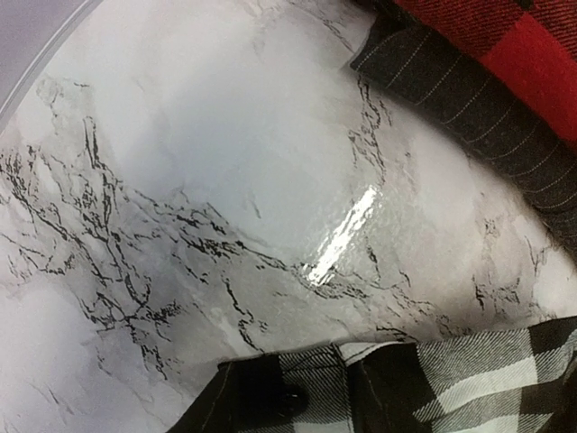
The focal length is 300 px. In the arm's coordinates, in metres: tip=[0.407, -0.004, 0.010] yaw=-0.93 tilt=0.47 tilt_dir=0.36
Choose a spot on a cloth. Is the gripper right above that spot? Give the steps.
Cloth: at (503, 381)
Spot straight below the gripper: (297, 380)
Error right in the image ≈ 0.070 m
Error up in the image ≈ -0.003 m
Image right, in the arm's axes = (cos(yaw), sin(yaw)) = (cos(-0.93), sin(-0.93)) = (0.598, -0.802)
Image up, in the arm's axes = (-sin(yaw), cos(yaw)) = (0.802, 0.598)
Move = error right × image right + error up × image up = 0.070 × (0.598, -0.802) + (-0.003) × (0.802, 0.598) = (0.039, -0.058) m
Target = tip + move = (0.407, -0.004) + (0.039, -0.058) = (0.446, -0.062) m
Length of the move = √(0.039² + (-0.058)²) = 0.070 m
Lined up (within 0.02 m)? 0.070 ≥ 0.02, so no
